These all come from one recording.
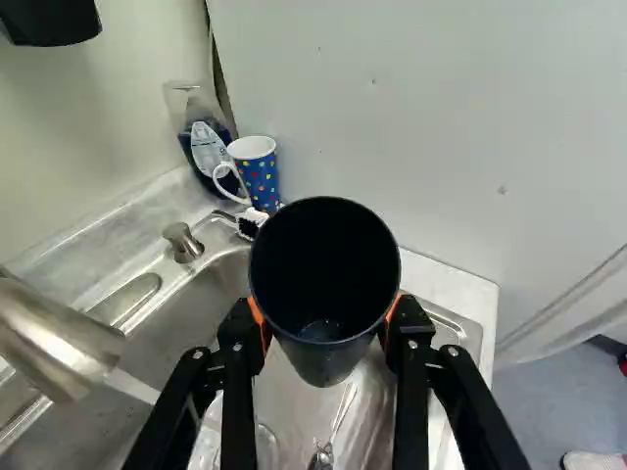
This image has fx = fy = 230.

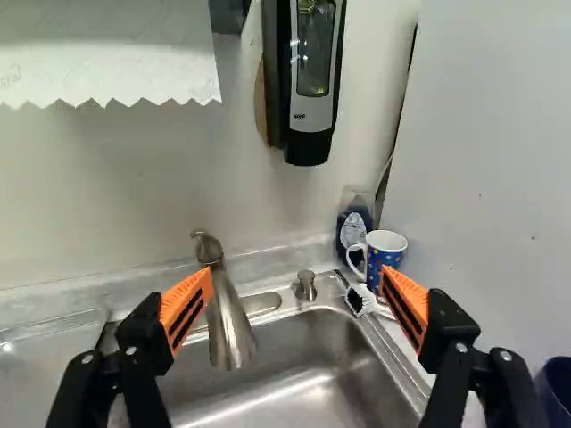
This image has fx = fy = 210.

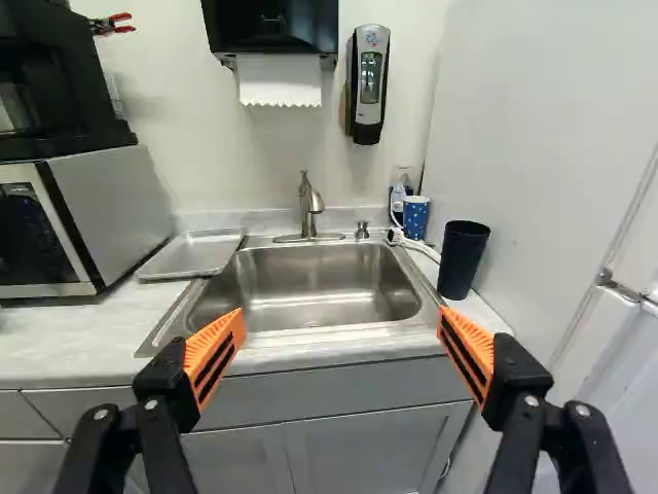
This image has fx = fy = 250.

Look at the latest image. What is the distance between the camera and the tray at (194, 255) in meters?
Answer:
Somewhere near 0.770 m.
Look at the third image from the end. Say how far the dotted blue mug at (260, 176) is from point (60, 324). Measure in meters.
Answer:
~0.340 m
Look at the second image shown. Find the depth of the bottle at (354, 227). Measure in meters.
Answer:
I'd say 0.520 m.
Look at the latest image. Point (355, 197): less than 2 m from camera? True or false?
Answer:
true
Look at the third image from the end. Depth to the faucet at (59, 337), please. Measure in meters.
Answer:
0.144 m or so.
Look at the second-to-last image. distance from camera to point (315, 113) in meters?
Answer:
About 0.358 m from the camera.
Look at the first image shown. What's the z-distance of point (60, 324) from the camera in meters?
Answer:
0.147 m, roughly.
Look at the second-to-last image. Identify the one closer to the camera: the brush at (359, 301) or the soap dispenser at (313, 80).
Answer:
Looks like the soap dispenser.
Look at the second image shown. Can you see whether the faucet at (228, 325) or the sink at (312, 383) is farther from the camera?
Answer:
The sink lies farther out.
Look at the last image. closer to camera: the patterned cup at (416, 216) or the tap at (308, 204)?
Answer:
The nearer one is the tap.
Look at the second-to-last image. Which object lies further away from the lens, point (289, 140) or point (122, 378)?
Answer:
Point (289, 140) is further.
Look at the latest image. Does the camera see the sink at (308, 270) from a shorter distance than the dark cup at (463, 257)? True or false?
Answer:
false
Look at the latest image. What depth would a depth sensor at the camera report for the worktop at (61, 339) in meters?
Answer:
Roughly 0.477 m from the viewpoint.
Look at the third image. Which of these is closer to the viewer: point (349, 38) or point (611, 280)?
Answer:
The closer one is point (611, 280).
